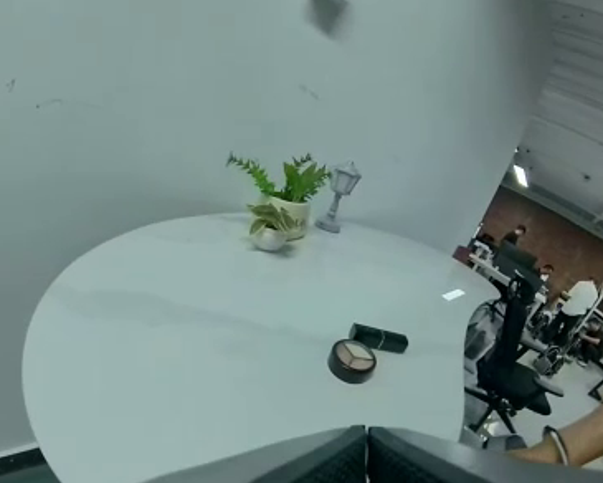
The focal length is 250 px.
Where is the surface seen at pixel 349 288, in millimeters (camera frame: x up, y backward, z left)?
(-78, -409, -79)

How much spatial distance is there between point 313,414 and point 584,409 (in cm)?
397.3

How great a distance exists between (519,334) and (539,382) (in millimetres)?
376

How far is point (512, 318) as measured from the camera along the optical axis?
47.05 inches

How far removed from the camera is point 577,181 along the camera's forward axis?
2646 millimetres

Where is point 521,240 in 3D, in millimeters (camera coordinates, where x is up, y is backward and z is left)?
(251, -3619, -4044)

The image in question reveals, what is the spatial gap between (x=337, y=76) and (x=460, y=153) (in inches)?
34.50

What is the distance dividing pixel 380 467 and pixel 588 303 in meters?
4.942

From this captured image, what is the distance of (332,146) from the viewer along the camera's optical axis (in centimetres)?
73.0

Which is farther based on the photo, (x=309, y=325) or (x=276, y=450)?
(x=309, y=325)

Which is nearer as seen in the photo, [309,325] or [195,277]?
[309,325]

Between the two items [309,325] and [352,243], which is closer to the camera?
[309,325]

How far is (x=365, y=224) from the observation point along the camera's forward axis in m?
0.965

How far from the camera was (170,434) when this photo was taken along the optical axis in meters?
0.137

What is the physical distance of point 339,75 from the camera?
638 mm

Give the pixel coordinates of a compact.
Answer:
[351,358]

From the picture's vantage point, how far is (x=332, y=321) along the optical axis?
30.7 cm

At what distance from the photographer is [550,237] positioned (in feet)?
10.886
